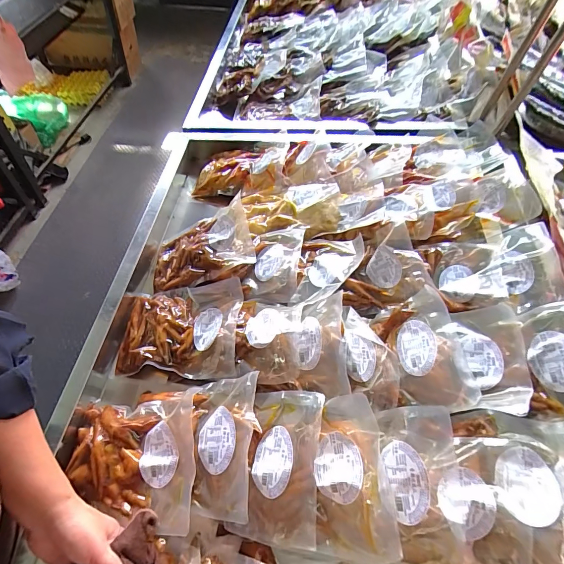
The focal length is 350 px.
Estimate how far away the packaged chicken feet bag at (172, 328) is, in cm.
60.6
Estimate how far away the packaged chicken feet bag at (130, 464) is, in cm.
48.0
